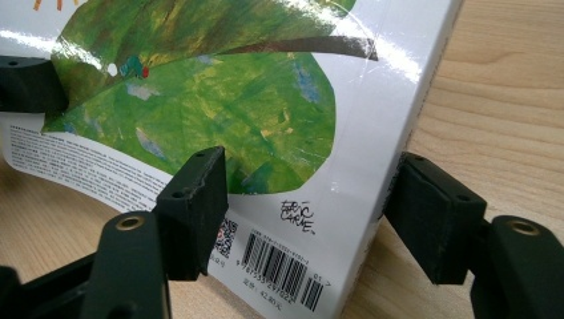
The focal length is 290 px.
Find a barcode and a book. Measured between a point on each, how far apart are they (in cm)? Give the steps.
Barcode: at (281, 269), depth ≈ 8.6 cm
Book: at (286, 80), depth ≈ 8.3 cm
Gap across the image ≈ 5.5 cm
Depth gap = 8.6 - 8.3 = 0.3 cm
Total distance = √(gap across the image² + depth gap²) = √(5.5² + 0.3²) = 5.5 cm
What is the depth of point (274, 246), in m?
0.086
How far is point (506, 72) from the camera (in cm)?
14.2
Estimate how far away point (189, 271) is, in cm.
6.7
